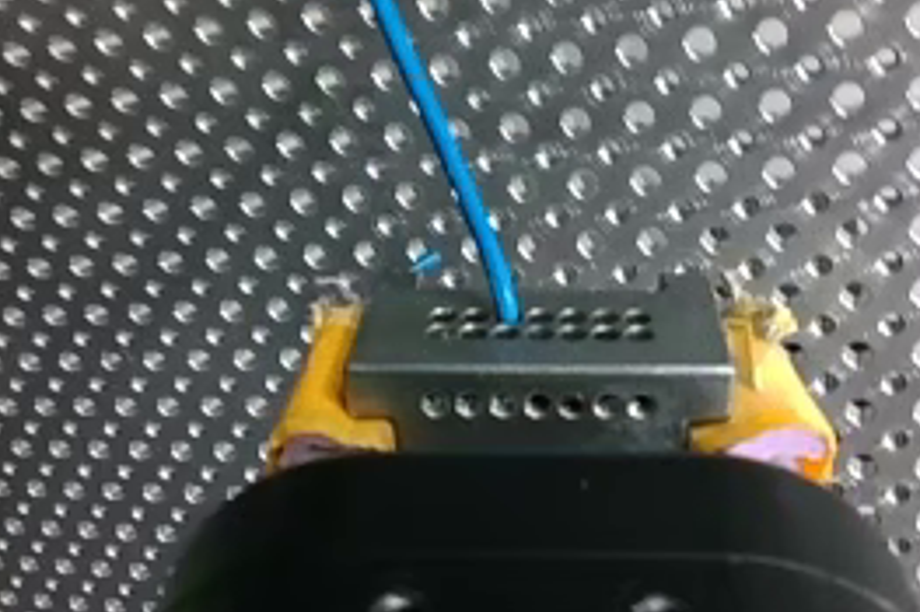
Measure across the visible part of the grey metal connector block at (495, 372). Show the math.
True span ~ 4.2 cm
Endpoints: (347, 380), (728, 361)
Span in pixels = sqrt((728 - 347)**2 + (380 - 361)**2) = 381 px
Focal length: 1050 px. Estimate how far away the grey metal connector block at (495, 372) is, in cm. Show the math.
Depth = focal length * true span / span in pixels = 1050 * 4.2 / 381 = 11.6 cm
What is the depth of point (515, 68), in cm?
32.4
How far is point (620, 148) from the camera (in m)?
0.323
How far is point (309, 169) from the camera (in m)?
0.357
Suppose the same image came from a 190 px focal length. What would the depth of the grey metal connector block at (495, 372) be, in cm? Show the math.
Depth = focal length * true span / span in pixels = 190 * 4.2 / 381 = 2.1 cm
